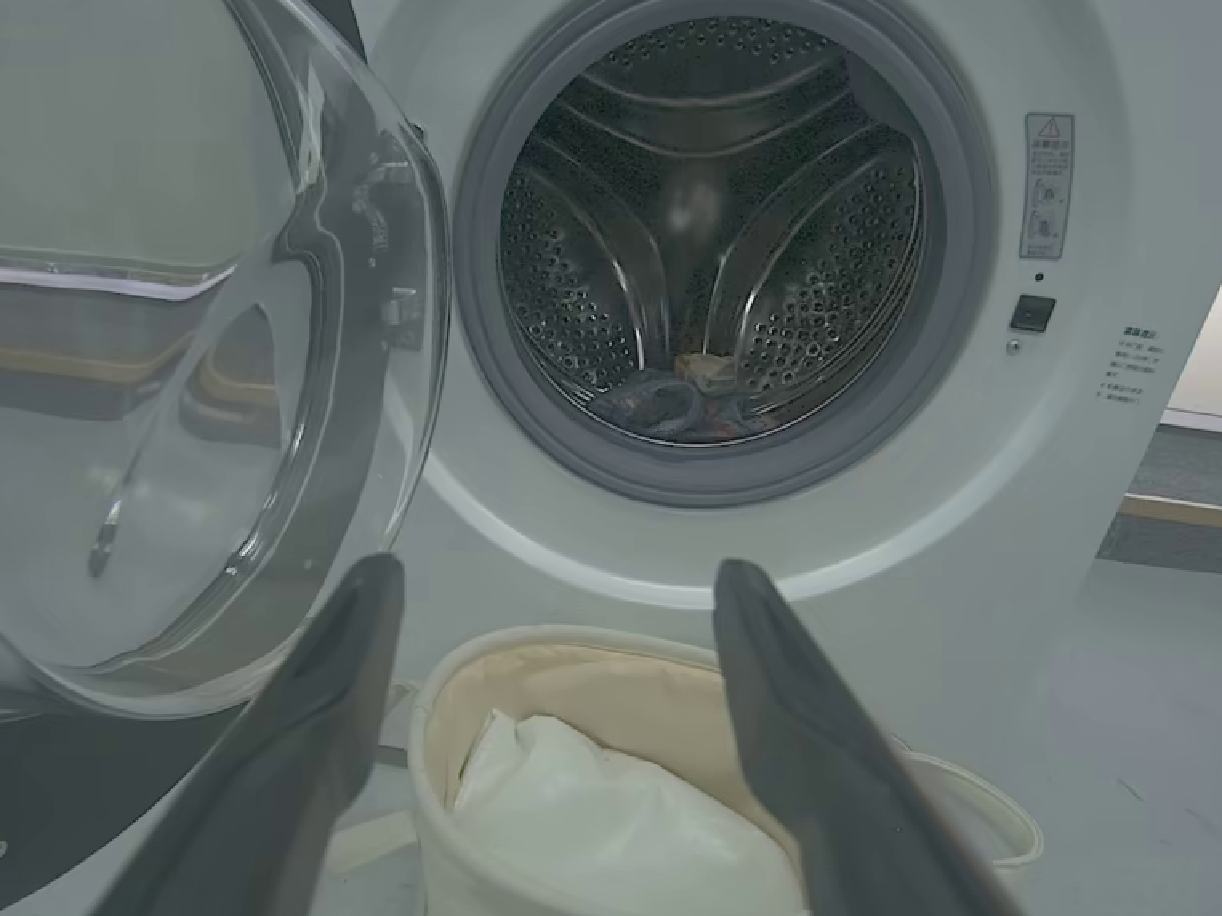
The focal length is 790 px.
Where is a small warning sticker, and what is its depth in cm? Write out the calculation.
Position in the image: (1049, 130)
Opposite edges: (1044, 258), (1051, 114)
Span in the image = √((1051 - 1044)² + (258 - 114)²) = 144 px
Actual span ≈ 8.2 cm
Depth = focal length · actual span / span in the image = 790 · 8.2 / 144 = 45.0 cm
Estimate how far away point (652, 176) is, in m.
0.80
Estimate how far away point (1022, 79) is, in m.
0.43
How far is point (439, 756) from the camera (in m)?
0.56
